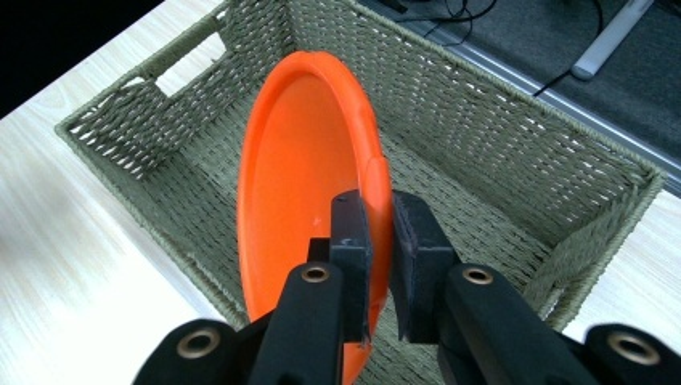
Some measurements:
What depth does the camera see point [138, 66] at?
~0.309 metres
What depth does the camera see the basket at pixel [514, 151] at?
~0.308 metres
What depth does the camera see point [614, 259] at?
~0.320 metres
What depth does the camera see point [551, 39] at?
~1.414 metres
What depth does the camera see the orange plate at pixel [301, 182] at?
~0.196 metres
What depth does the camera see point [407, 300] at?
~0.076 metres
